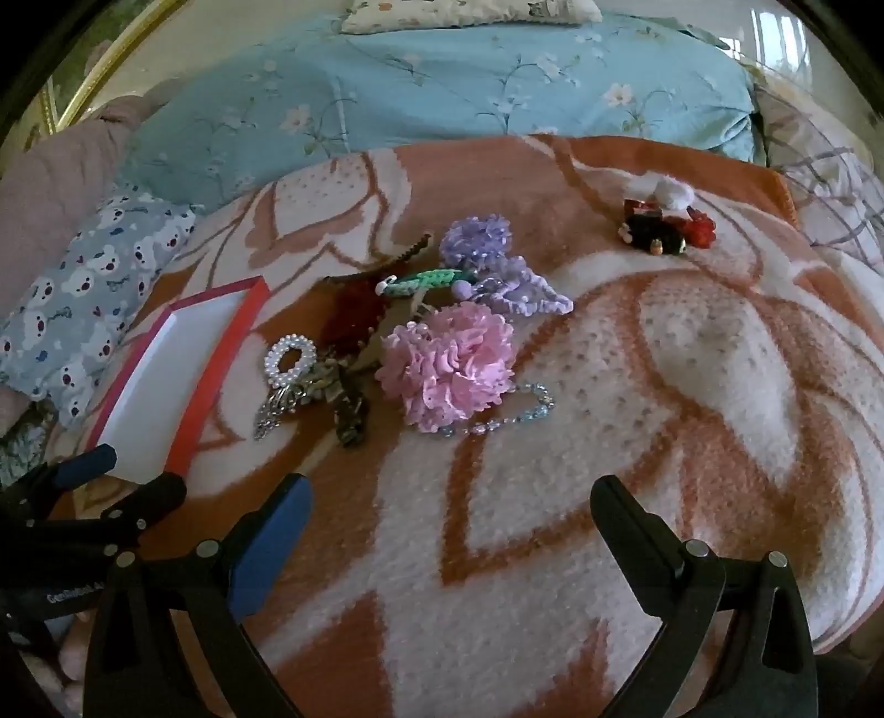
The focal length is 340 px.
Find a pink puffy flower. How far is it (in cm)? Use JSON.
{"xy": [446, 365], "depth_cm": 19.1}
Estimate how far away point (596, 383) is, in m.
0.20
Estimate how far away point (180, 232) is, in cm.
52.4
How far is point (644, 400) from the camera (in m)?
0.18
